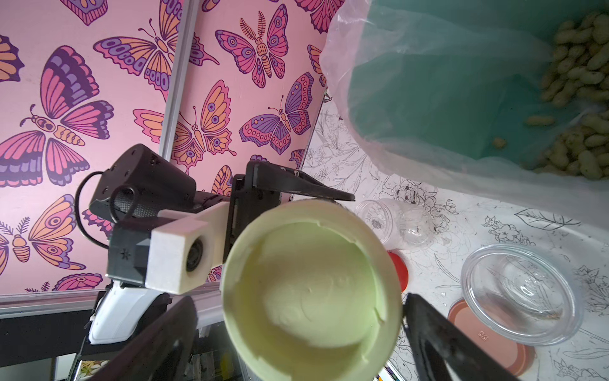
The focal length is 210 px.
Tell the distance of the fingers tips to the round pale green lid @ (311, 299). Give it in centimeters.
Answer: 0.7 cm
